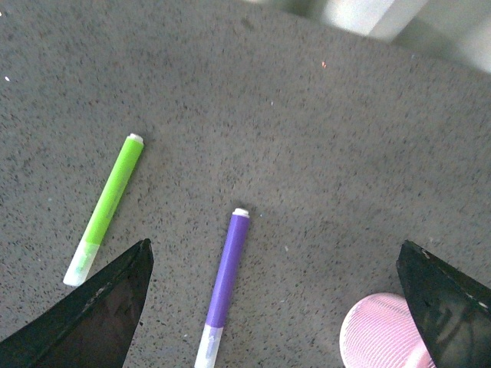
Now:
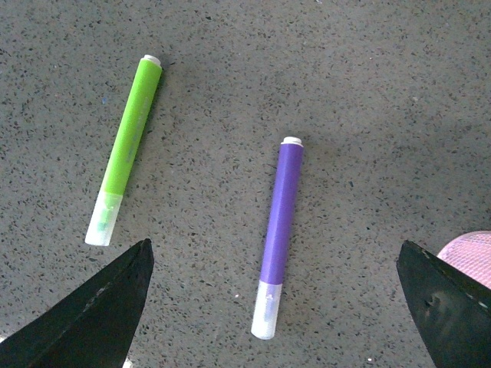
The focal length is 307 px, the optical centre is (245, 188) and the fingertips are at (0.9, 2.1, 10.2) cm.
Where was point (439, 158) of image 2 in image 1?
[356, 233]
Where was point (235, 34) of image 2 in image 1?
[205, 122]
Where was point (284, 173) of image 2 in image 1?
[233, 236]
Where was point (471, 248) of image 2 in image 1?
[374, 306]
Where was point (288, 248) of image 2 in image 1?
[231, 297]
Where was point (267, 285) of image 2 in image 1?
[210, 328]
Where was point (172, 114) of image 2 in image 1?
[148, 181]
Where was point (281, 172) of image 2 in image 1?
[230, 234]
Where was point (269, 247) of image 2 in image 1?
[215, 294]
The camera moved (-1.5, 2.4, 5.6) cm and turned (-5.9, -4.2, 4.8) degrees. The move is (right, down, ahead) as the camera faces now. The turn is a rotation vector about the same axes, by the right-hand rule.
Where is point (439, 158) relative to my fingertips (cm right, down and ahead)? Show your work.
In image 1: (356, 233)
Lens distortion: small
Corrected for the turn = (356, 233) rotated by (5.9, 4.2, -4.8) degrees = (383, 191)
Disparity in x = 383 - 439 = -56 px
Pixels from centre = 383 - 245 = 138 px
Depth = (focal length * move right - pixels from centre * move ahead) / disparity = (307 * (-1.5) - 138 * 5.6) / (-56) = (-460.5 - 772.8) / (-56) = -1233.3 / (-56) = 22.0 cm
Right of the camera: about 14.1 cm
Down from the camera: about -2.2 cm
From the fingertips = (right, down, depth) - fingertips = (14.1, -2.2, 22.0) - (0.9, 2.1, 10.2) = (13.2, -4.3, 11.8) cm
Is that point where the fingertips would close? no
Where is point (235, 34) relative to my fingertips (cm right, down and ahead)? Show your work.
In image 1: (205, 122)
Lens distortion: small
Corrected for the turn = (205, 122) rotated by (5.9, 4.2, -4.8) degrees = (220, 91)
Disparity in y = 91 - 34 = 57 px
Pixels from centre = 91 - 188 = -97 px
Depth = (focal length * move down - pixels from centre * move ahead) / disparity = (307 * 2.4 - (-97) * 5.6) / 57 = (736.8 - (-543.2)) / 57 = 1280 / 57 = 22.5 cm
Right of the camera = (x - centre x) * depth / focal length = (235 - 245) * 22.5 / 307 = -0.7 cm
Down from the camera = (y - centre y) * depth / focal length = (34 - 188) * 22.5 / 307 = -11.3 cm
From the fingertips = (right, down, depth) - fingertips = (-0.7, -11.3, 22.5) - (0.9, 2.1, 10.2) = (-1.6, -13.4, 12.3) cm
Is that point where the fingertips would close? no
